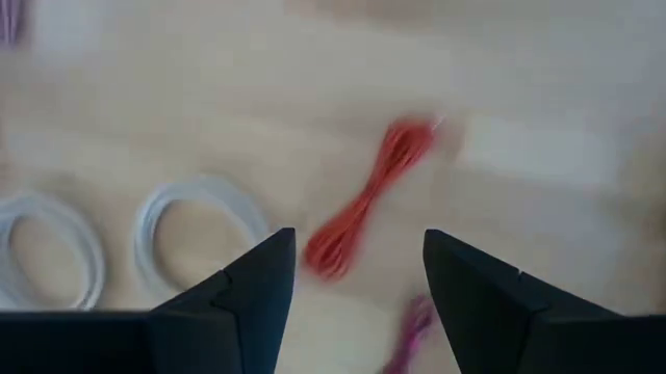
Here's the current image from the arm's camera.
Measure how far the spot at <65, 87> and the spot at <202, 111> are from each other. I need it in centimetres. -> About 15.0 centimetres
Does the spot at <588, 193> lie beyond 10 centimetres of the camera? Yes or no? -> Yes
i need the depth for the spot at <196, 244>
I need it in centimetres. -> About 33.2 centimetres
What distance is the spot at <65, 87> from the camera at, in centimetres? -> About 33.2 centimetres
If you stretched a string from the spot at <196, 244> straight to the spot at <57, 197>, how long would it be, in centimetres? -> About 16.3 centimetres
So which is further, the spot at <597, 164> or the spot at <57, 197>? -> The spot at <57, 197>
